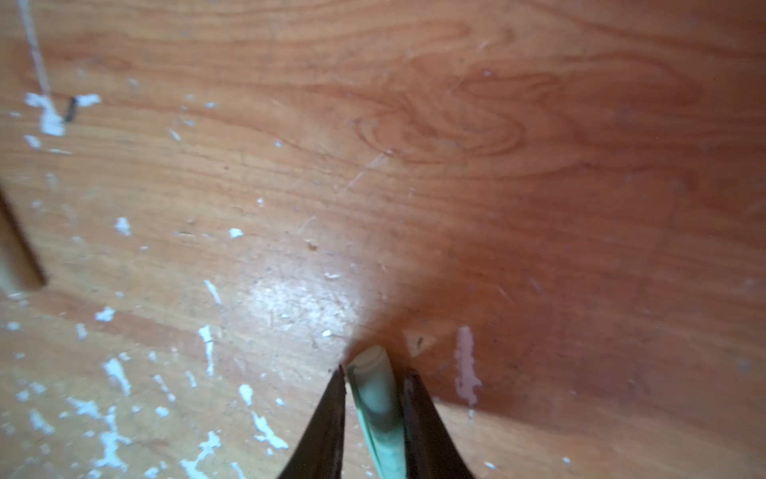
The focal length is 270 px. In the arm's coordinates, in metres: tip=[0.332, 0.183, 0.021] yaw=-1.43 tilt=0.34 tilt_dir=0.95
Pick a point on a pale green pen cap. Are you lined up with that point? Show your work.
Pale green pen cap: at (373, 385)
Spot straight below the gripper: (371, 385)
Offset right in the image ≈ 0.003 m
Offset up in the image ≈ 0.005 m
Image right, in the arm's axes = (cos(yaw), sin(yaw)) = (cos(-1.43), sin(-1.43)) = (0.140, -0.990)
Image up, in the arm's axes = (-sin(yaw), cos(yaw)) = (0.990, 0.140)
Move = offset right × image right + offset up × image up = 0.003 × (0.140, -0.990) + 0.005 × (0.990, 0.140) = (0.005, -0.002) m
New position = tip + move = (0.332, 0.183) + (0.005, -0.002) = (0.337, 0.181) m
Distance to move = √(0.005² + (-0.002)²) = 0.005 m
Lined up (within 0.02 m)? 0.005 < 0.02, so yes
